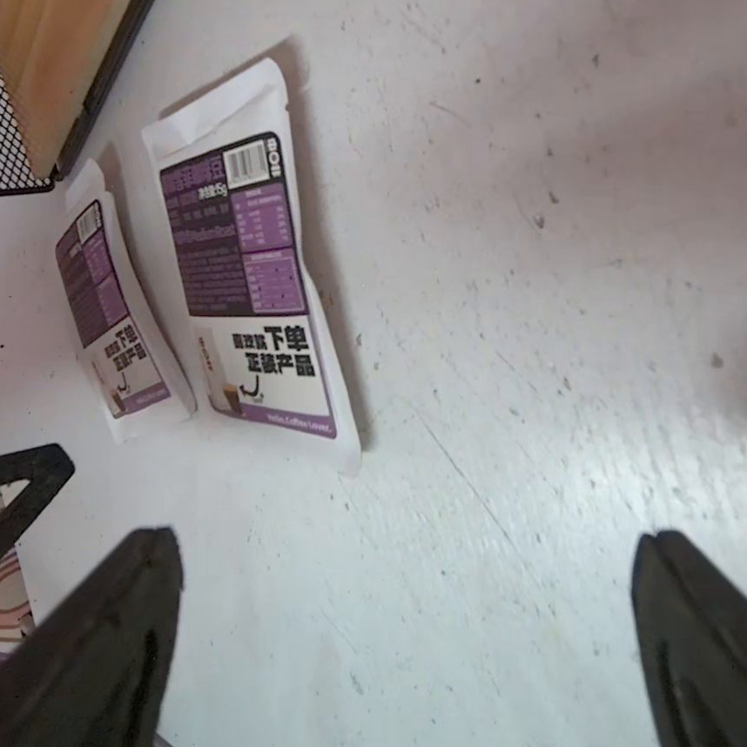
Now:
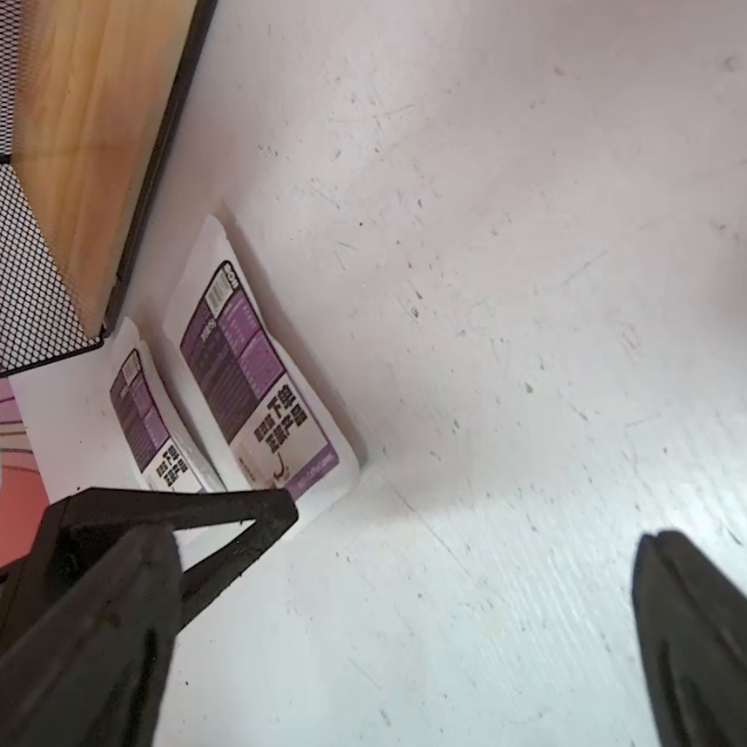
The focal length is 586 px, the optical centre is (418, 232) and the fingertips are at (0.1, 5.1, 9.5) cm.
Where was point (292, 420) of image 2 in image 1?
[292, 363]
